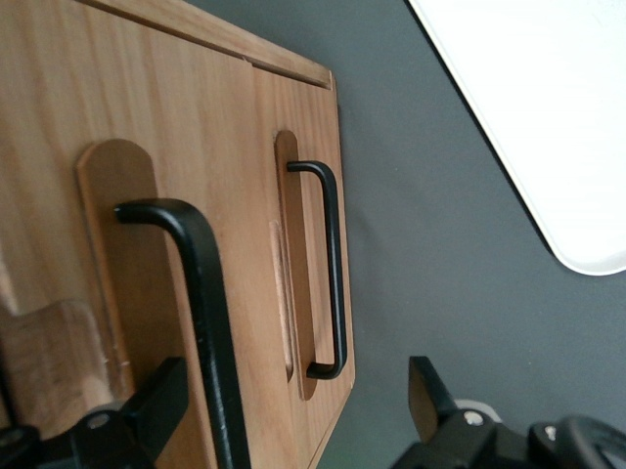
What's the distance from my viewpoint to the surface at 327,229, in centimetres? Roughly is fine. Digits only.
26
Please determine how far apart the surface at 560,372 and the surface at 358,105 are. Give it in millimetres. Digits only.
323
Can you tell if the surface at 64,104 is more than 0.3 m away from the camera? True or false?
false
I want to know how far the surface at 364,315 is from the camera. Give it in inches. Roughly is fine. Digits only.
17
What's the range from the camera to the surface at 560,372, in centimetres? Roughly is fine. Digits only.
36
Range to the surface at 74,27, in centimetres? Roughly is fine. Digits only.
12
